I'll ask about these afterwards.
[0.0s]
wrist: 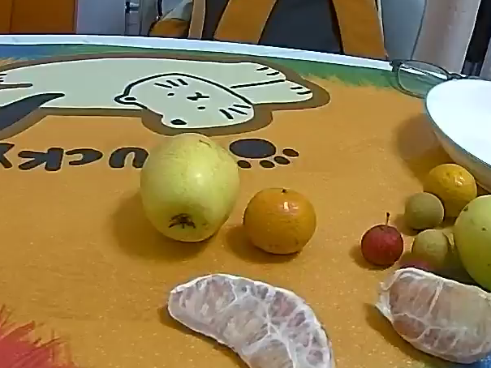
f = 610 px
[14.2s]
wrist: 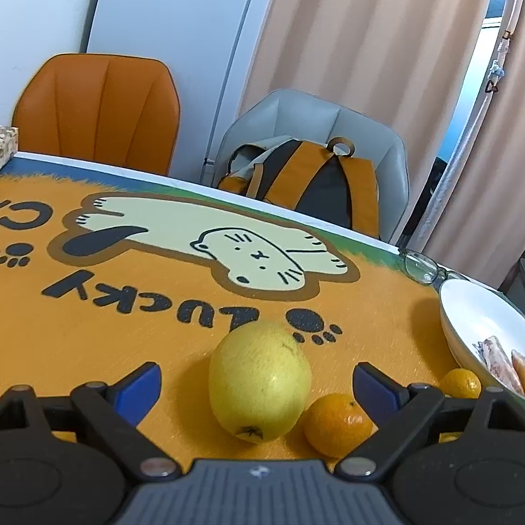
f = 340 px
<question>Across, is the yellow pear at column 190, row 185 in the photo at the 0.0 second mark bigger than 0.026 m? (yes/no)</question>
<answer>Yes</answer>
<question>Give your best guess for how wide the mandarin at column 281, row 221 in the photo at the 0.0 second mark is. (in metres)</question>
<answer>0.044 m</answer>
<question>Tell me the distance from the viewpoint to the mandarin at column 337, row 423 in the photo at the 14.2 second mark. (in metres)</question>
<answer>0.186 m</answer>
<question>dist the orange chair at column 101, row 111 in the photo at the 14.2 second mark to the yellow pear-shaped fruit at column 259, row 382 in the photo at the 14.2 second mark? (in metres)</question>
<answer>0.950 m</answer>
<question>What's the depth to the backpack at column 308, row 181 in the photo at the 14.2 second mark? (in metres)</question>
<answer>0.702 m</answer>
